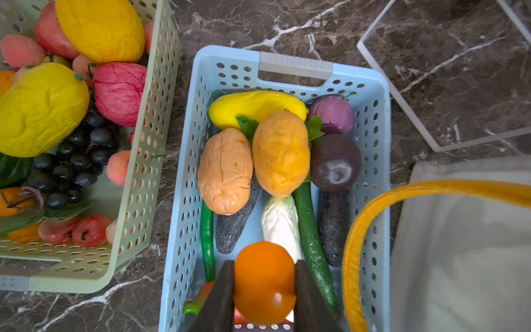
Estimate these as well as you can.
Ignore everything else; how wide is the tan potato? Give it in centimeters. Just the number. -> 5.7
From end to end, how long is the tan potato? Give it in centimeters. Just the number. -> 8.8
